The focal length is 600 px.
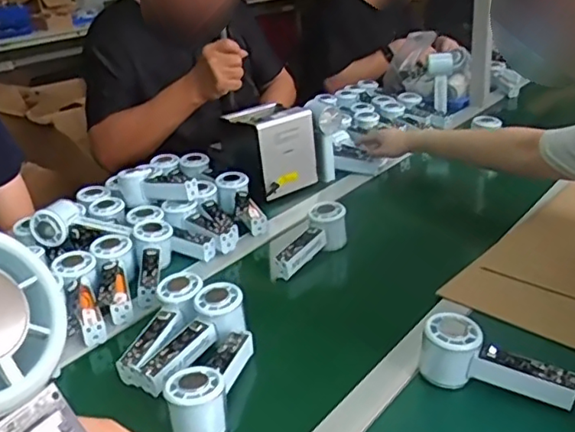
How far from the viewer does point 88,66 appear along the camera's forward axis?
3.982 feet

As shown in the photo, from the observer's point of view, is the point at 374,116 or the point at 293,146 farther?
the point at 374,116

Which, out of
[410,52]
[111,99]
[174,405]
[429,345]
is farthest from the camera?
[410,52]

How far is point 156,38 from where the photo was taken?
1.25 meters

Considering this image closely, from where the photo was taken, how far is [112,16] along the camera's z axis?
1234mm

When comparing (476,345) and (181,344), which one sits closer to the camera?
(476,345)

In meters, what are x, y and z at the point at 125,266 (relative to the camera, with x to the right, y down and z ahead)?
(-0.222, 0.069, 0.820)

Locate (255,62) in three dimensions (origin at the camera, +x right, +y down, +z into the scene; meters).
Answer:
(-0.079, -0.373, 1.456)

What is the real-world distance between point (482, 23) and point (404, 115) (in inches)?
10.56

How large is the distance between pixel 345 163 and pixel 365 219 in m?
0.11

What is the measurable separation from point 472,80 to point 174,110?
83.5 centimetres

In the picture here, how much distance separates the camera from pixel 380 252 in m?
1.16

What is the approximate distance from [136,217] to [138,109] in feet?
1.16

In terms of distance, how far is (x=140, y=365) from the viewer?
642 millimetres

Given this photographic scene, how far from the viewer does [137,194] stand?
976 mm

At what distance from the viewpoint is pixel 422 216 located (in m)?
1.16

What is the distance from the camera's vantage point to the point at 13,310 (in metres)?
0.18

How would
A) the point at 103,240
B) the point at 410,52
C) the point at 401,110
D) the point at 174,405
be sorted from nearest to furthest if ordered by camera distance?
1. the point at 174,405
2. the point at 103,240
3. the point at 401,110
4. the point at 410,52

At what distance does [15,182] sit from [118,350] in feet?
1.56

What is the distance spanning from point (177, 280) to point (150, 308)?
6.9 cm

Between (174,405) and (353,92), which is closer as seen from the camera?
(174,405)

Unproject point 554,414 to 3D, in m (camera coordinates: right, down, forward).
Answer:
(0.258, 0.192, 0.578)

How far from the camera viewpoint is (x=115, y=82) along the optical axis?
1201 mm
